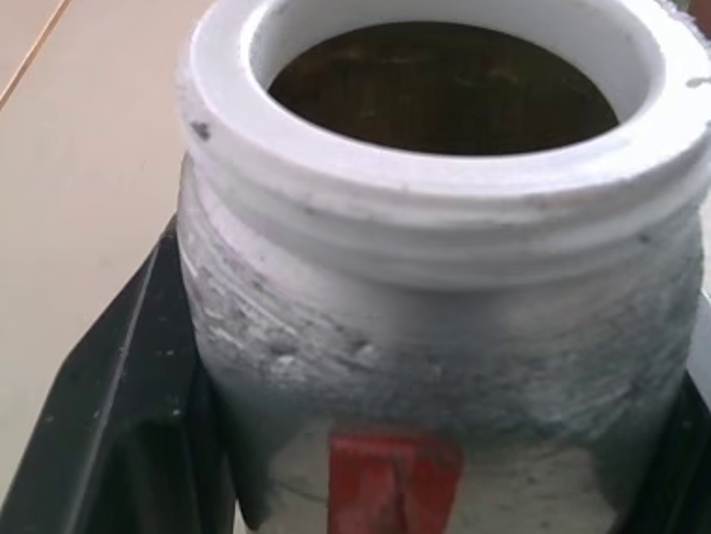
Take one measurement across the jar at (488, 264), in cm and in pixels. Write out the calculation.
True size ≈ 4.2 cm
Endpoints: (183, 264), (700, 264)
Size in the image = 700 - 183 = 517 px
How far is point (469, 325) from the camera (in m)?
0.052
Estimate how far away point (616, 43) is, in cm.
6.2
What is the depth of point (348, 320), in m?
0.053
